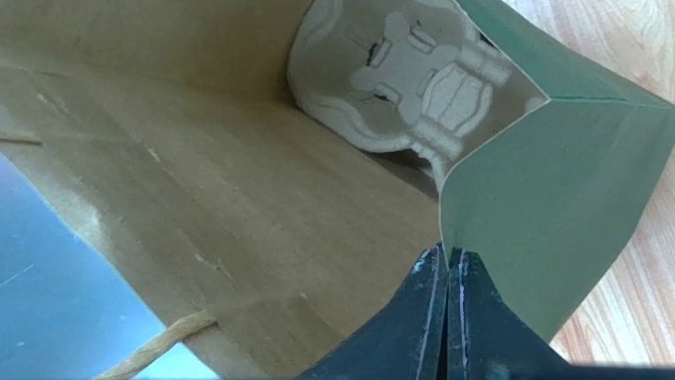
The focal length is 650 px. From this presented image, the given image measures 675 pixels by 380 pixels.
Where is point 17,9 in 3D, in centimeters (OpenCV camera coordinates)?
(-11.8, -6.8, 26.4)

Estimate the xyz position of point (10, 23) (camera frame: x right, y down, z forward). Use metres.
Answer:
(-0.120, -0.062, 0.265)

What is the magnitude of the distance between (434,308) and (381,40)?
1.018 feet

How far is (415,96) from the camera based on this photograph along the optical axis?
0.391 meters

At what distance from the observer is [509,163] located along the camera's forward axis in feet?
0.472

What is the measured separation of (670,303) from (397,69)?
219 mm

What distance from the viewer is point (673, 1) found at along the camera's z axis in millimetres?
354

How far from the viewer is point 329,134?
400 mm

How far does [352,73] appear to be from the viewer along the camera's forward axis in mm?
401

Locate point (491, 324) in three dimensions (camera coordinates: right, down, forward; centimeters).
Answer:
(2.3, 2.0, 9.4)

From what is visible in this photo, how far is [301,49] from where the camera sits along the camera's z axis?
40.5cm

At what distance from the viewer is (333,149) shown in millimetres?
377

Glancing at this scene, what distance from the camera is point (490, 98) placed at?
37.4cm

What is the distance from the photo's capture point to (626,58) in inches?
14.43
